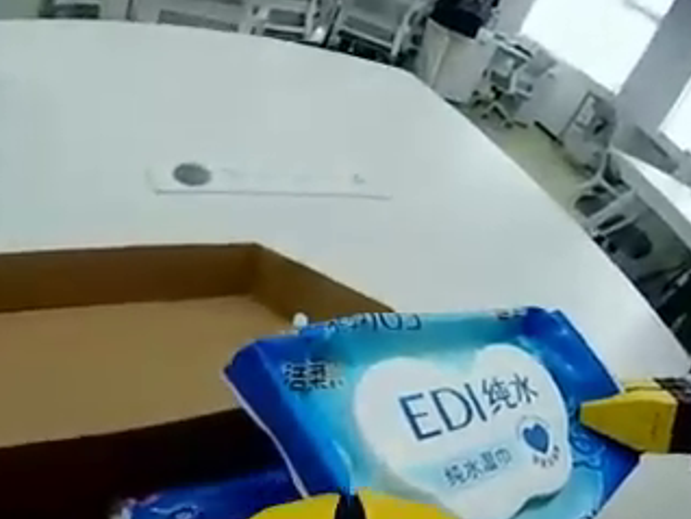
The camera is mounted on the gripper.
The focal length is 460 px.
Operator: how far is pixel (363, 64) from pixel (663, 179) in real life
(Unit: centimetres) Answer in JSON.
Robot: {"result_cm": 213}
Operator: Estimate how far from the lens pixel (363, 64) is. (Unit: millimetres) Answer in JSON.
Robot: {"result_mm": 1065}
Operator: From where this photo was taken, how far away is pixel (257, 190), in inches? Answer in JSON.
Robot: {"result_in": 19}
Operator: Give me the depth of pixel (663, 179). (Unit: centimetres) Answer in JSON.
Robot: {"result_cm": 219}
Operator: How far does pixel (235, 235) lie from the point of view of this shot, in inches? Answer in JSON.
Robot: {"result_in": 16}
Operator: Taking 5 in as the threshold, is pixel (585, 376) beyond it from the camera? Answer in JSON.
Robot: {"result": true}
